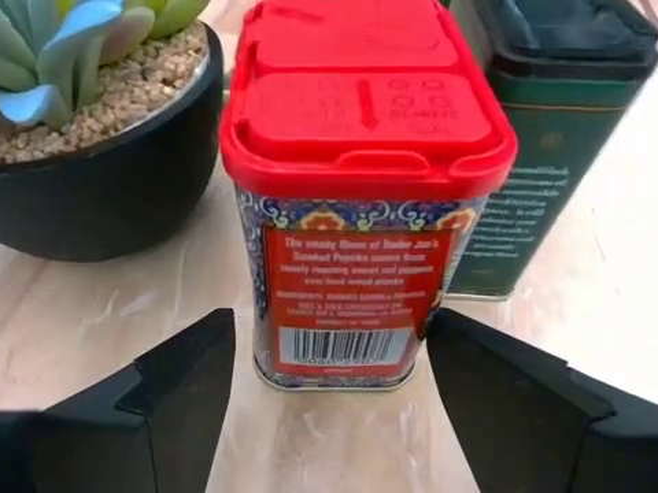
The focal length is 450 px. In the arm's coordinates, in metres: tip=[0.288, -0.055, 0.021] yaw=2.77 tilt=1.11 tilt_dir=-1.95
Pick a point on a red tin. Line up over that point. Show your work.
Red tin: pixel (363, 192)
Where the gripper would land: (319, 329)
Offset right in the picture ≈ 0.003 m
Offset up in the picture ≈ -0.007 m (measured parallel to the ground, though from here the point appears above the landing spot)
Picture right, in the arm's axes = (cos(yaw), sin(yaw)) = (cos(2.77), sin(2.77)) = (-0.932, 0.363)
Picture up, in the arm's axes = (-sin(yaw), cos(yaw)) = (-0.363, -0.932)
Move = offset right × picture right + offset up × picture up = 0.003 × (-0.932, 0.363) + (-0.007) × (-0.363, -0.932) = (0.000, 0.008) m
Target = tip + move = (0.288, -0.055) + (0.000, 0.008) = (0.288, -0.047) m
Distance to move = √(0.000² + 0.008²) = 0.008 m
Lined up before the move (within 0.02 m)? 0.008 < 0.02, so yes
